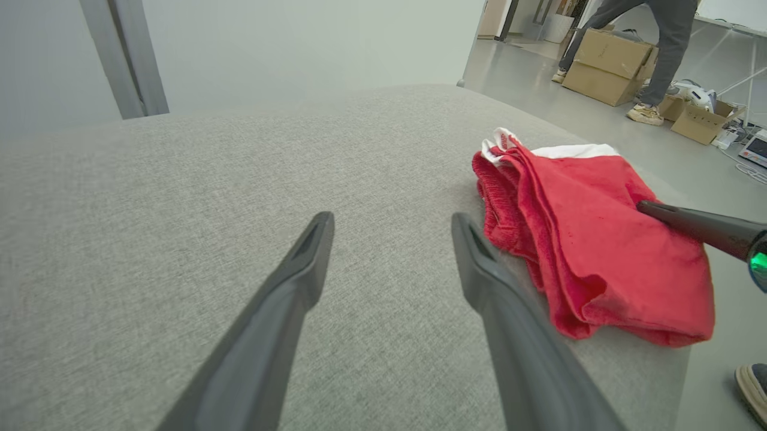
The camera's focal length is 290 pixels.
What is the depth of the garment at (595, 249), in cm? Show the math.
True size ~ 18.9 cm
Edge pixels: (495, 139), (683, 346)
Size in the image = sqrt((683 - 495)**2 + (346 - 139)**2) = 280 px
Distance = focal length * true size / size in the image = 290 * 18.9 / 280 = 19.6 cm
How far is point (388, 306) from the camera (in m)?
0.158
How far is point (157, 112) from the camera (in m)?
0.531
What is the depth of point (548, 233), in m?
0.196
